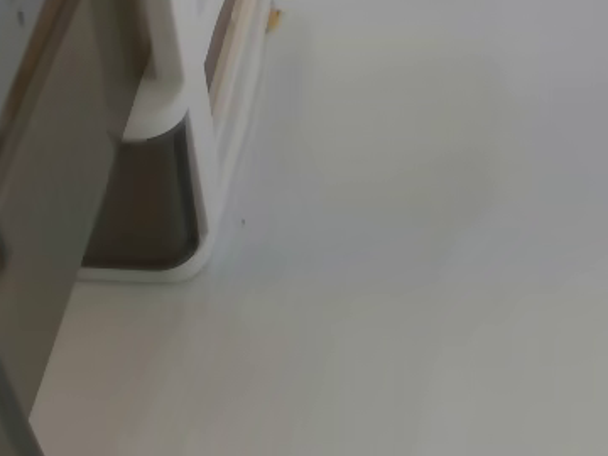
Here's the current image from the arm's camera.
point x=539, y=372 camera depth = 45 cm
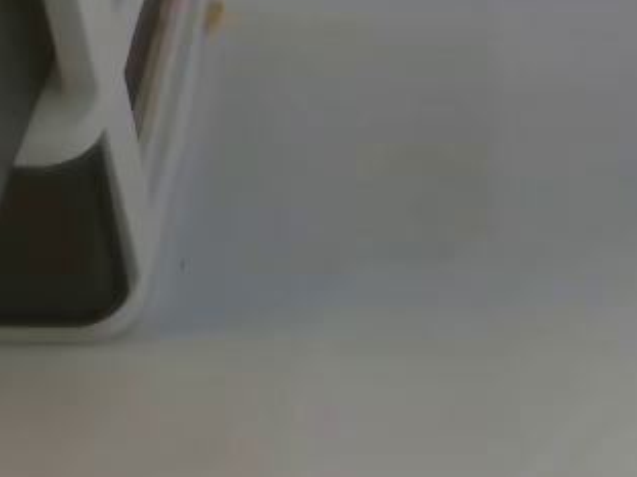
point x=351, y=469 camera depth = 44 cm
